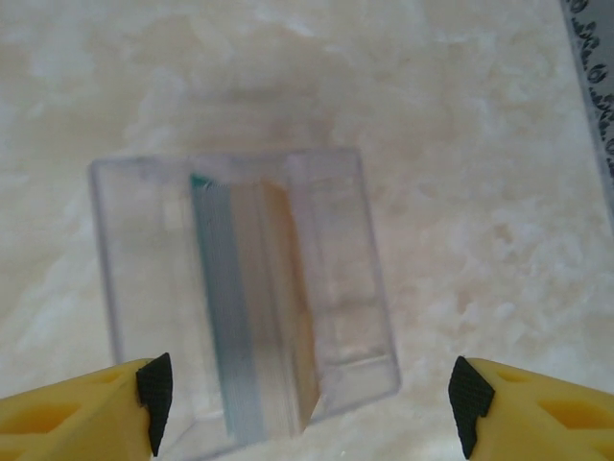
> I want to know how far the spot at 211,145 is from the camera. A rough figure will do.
0.19 meters
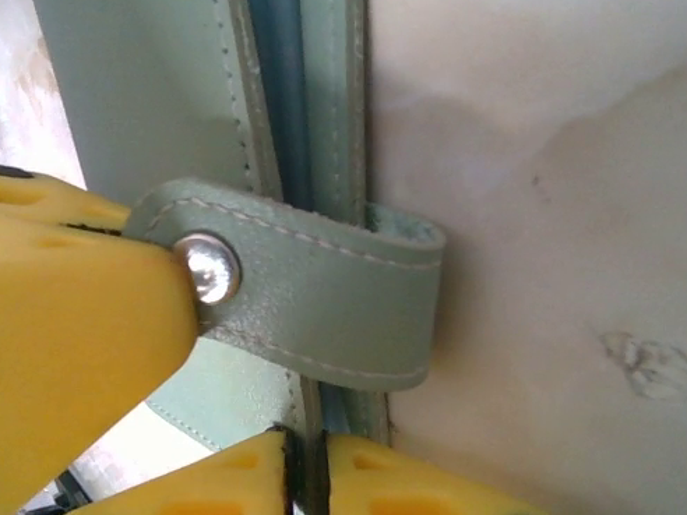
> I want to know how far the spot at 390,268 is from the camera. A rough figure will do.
0.06 meters
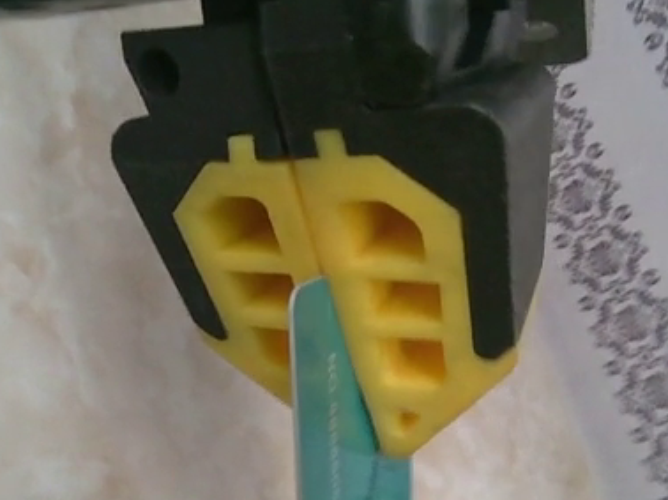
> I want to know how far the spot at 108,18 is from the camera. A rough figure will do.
0.38 meters
